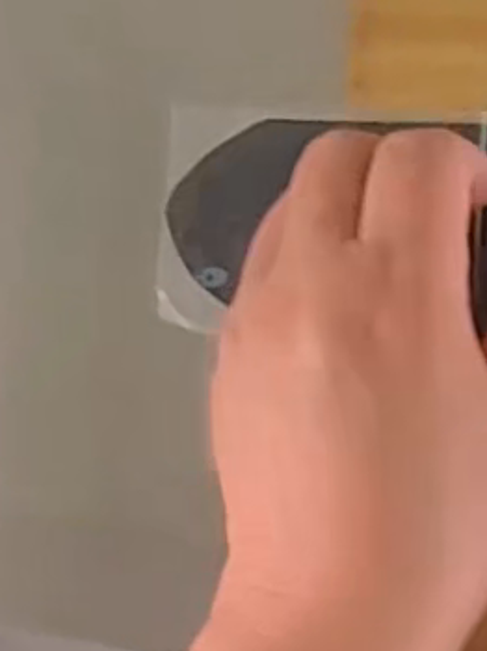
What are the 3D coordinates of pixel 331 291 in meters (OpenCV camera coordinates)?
(0.020, -0.008, 0.242)

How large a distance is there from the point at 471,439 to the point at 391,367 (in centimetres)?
2.5

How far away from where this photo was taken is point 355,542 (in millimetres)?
233

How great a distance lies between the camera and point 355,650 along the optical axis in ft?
0.759

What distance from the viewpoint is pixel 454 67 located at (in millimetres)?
304

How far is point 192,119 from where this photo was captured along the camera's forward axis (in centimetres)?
32.9

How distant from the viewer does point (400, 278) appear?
0.779 feet

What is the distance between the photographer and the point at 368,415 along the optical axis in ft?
0.765

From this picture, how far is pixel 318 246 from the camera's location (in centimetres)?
25.0

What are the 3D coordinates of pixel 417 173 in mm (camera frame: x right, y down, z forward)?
(40, -35, 249)

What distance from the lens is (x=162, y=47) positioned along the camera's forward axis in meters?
0.420

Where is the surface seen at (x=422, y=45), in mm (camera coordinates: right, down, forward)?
(51, -79, 305)

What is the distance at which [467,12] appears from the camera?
30.4cm

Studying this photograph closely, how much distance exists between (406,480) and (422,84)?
12.6cm
